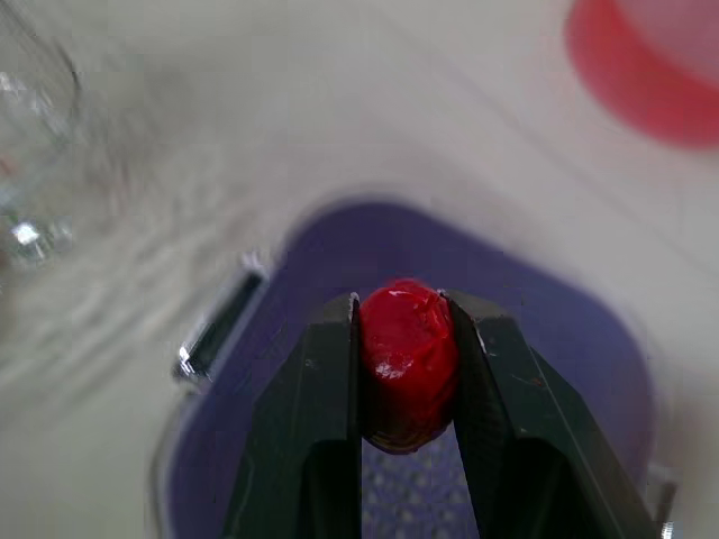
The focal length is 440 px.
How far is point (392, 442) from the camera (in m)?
0.08
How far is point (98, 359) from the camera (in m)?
0.21
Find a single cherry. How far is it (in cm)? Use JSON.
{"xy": [407, 361], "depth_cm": 7.4}
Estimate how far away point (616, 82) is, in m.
0.28
